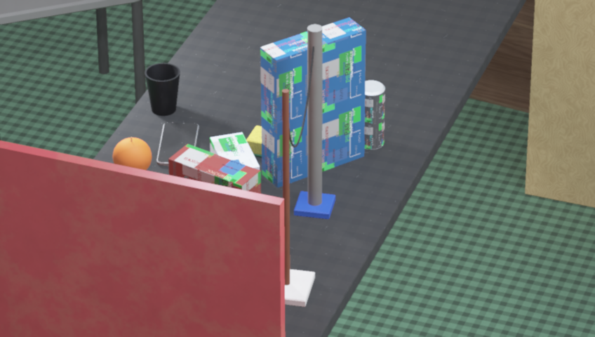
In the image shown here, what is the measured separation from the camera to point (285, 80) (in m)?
5.150

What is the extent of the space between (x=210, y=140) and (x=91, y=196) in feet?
2.346

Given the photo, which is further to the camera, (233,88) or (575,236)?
(575,236)

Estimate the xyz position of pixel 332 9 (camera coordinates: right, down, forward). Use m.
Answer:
(0.074, -0.340, 5.841)

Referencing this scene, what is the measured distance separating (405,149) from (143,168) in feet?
1.717

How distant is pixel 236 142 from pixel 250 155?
0.052 m

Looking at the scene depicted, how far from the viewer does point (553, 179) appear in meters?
6.739

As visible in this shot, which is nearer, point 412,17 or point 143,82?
point 412,17

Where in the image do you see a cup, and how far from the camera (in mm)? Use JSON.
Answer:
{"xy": [163, 88], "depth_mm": 5443}

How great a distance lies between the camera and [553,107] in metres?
6.627

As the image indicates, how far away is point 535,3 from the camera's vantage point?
648.8 centimetres

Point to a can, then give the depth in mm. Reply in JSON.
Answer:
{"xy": [374, 115], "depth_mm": 5334}

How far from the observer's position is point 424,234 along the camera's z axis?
665.3cm

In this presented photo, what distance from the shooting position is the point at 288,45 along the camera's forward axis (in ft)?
16.921

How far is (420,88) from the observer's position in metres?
5.573

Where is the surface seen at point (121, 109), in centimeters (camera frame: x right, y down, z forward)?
(-45.9, -15.3, 712.8)

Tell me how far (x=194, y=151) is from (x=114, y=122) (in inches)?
82.69

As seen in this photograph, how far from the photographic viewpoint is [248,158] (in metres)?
5.213

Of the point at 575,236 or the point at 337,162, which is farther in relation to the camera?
the point at 575,236
